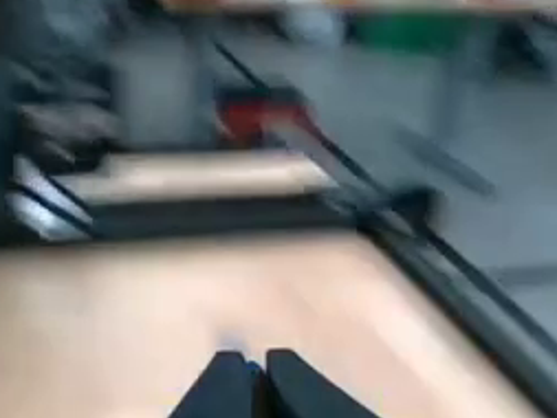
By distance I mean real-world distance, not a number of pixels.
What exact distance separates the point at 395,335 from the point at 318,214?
17.9cm

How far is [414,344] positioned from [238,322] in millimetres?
142

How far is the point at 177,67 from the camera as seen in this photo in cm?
352.0

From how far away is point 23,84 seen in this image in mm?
286

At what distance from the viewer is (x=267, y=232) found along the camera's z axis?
2.307 feet

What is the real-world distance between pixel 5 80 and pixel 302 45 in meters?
4.746

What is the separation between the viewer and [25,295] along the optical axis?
0.557 metres

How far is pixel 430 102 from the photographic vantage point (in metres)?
3.964

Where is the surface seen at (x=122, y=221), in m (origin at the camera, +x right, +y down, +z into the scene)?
(-0.148, 0.011, 0.656)

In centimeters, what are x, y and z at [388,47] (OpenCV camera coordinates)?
(64.1, -97.0, 448.0)

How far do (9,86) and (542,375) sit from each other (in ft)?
1.426

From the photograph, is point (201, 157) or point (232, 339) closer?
point (232, 339)

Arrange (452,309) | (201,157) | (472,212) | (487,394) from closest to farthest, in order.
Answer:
(487,394), (452,309), (201,157), (472,212)

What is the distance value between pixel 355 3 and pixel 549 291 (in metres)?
1.137

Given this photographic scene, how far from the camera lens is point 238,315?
581 millimetres

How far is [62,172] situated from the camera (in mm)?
325

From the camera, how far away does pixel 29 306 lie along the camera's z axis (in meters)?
0.545

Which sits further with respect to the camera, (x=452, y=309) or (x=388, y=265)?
(x=388, y=265)

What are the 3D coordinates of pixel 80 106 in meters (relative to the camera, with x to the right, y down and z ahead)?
(-0.090, -0.046, 0.315)

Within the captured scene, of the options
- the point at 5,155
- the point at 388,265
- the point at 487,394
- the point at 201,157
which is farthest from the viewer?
the point at 201,157

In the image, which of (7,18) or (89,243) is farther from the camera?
(89,243)

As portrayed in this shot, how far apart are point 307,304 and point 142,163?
0.979ft

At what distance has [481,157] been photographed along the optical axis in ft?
11.446
